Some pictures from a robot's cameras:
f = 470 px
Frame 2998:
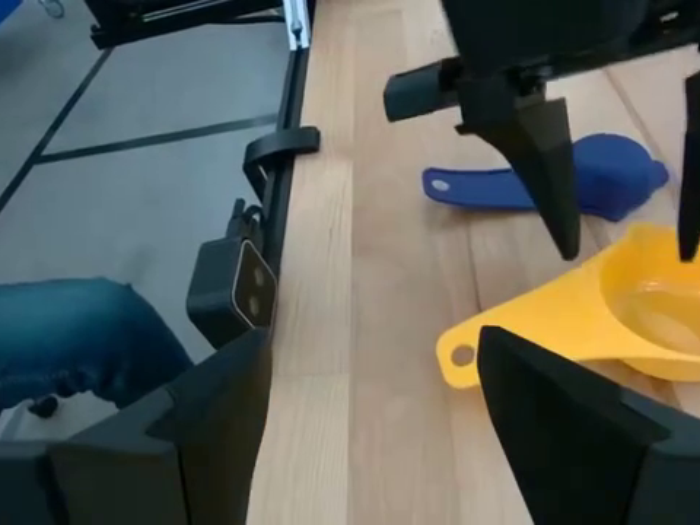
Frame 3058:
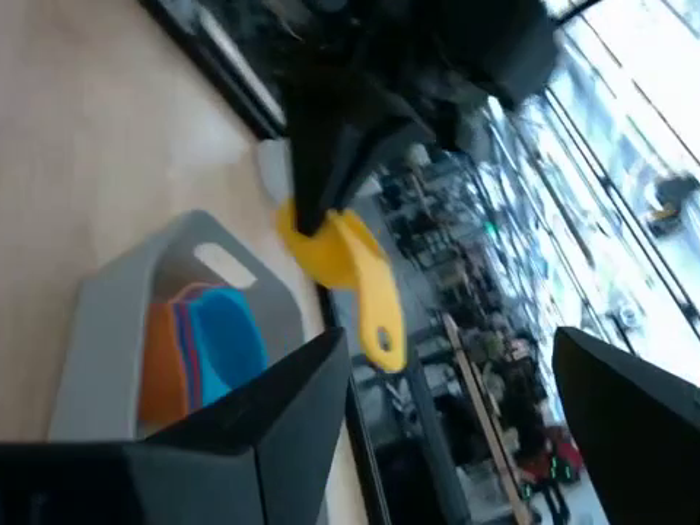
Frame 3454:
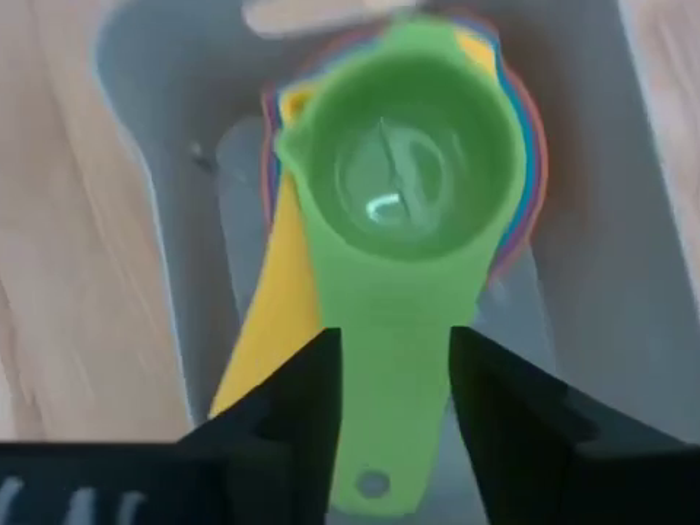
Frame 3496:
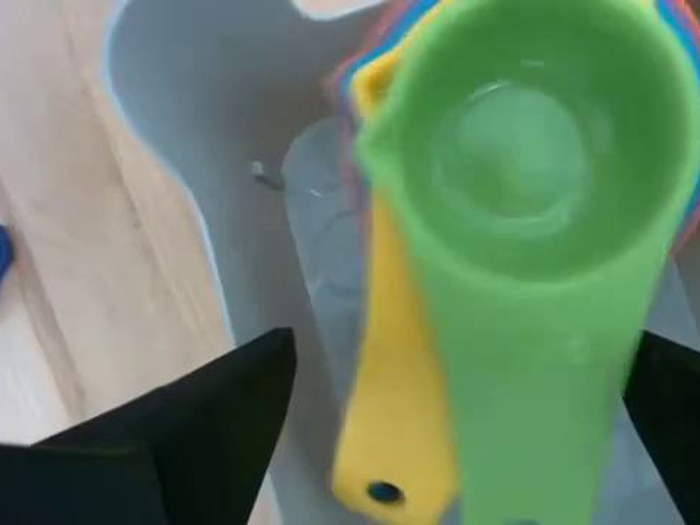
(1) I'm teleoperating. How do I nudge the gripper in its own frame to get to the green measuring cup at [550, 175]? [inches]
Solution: Right: 0.7 inches / up: 1.5 inches / back: 0.0 inches
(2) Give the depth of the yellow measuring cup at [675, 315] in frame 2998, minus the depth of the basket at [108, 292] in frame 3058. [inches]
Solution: -2.3 inches
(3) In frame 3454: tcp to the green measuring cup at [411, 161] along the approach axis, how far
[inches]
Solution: 0.9 inches
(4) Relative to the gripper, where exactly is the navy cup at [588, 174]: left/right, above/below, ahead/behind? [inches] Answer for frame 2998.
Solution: Right: 5.1 inches / up: 0.5 inches / forward: 6.3 inches
